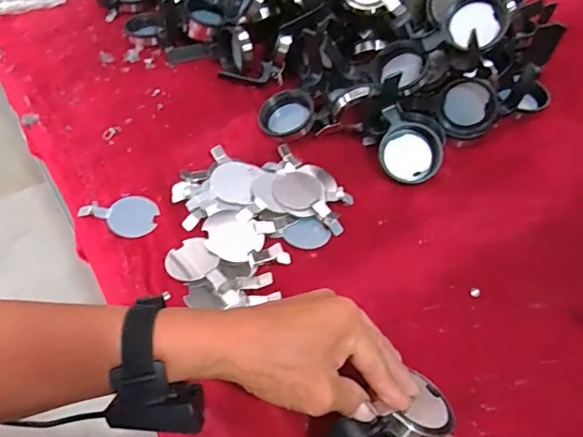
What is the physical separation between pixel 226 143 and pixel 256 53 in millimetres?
145

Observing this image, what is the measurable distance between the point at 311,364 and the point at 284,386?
0.023 meters

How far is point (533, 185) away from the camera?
584mm

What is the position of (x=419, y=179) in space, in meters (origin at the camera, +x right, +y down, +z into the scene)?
(0.145, -0.044, 0.566)

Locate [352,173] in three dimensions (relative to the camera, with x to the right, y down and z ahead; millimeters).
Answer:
(70, -53, 572)

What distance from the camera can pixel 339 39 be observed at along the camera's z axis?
690 mm

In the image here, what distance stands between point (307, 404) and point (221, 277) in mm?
175

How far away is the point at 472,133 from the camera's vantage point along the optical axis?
0.616 metres

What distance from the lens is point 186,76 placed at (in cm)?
65.4

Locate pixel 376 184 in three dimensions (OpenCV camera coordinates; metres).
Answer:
(0.097, -0.039, 0.567)

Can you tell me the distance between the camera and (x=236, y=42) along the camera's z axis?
24.85 inches

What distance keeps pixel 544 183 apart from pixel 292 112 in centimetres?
30.7

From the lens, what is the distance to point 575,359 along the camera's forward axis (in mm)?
453

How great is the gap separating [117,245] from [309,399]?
26.6 centimetres

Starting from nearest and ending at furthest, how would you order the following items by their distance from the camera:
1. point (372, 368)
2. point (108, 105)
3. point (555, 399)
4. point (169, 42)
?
point (372, 368)
point (555, 399)
point (108, 105)
point (169, 42)

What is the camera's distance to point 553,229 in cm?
54.5

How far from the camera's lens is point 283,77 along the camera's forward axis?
0.648m

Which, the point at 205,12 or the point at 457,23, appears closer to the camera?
the point at 457,23

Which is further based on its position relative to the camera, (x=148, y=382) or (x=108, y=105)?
(x=108, y=105)

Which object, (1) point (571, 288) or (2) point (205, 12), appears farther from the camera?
(2) point (205, 12)

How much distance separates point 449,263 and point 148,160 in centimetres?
34.8

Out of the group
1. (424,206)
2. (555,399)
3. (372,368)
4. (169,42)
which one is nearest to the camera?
(372,368)

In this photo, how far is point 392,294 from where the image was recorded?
476 mm
